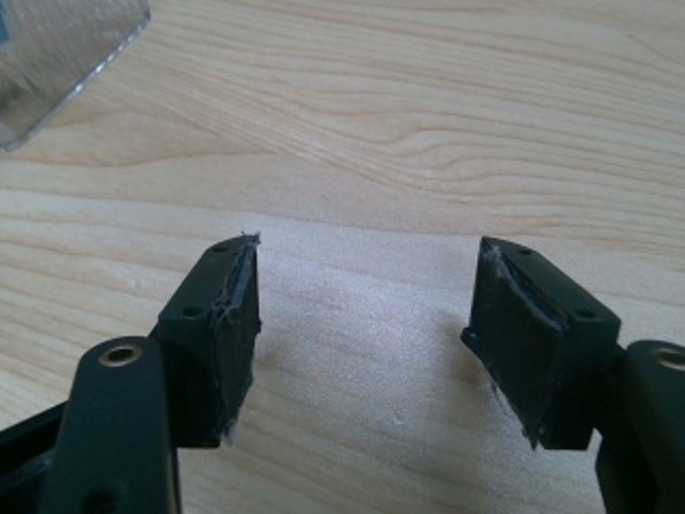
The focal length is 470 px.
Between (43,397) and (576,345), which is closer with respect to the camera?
(576,345)

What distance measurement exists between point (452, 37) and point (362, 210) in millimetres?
84

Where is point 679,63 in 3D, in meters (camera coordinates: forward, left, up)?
(0.162, -0.116, 0.067)

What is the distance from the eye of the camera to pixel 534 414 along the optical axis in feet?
0.258

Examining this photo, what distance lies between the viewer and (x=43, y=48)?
0.139 metres

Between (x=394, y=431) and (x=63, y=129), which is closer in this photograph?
(x=394, y=431)

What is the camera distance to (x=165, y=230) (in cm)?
13.0

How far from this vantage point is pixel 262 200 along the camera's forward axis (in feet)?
0.441

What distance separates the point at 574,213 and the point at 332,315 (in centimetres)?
7.4

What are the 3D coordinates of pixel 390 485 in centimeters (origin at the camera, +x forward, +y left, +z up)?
(9.9, -1.0, -4.8)

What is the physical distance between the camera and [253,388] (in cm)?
10.8

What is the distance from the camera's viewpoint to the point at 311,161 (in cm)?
14.2

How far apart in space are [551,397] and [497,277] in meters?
0.024

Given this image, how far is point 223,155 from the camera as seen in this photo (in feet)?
0.469

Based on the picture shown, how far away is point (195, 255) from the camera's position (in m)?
0.126

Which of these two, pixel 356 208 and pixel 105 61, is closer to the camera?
pixel 356 208

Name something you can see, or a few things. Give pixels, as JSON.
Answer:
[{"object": "clear box", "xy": [5, 65]}]

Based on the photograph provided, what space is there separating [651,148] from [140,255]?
0.506 feet
